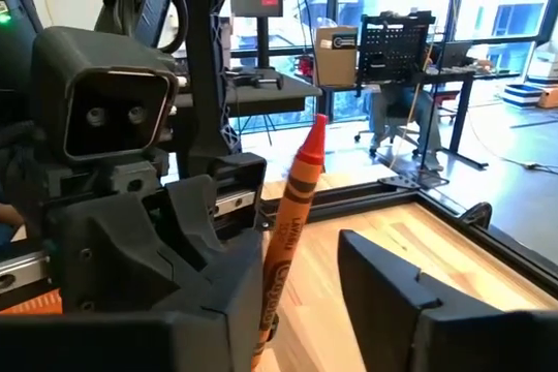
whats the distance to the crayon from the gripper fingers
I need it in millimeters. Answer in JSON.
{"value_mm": 33}
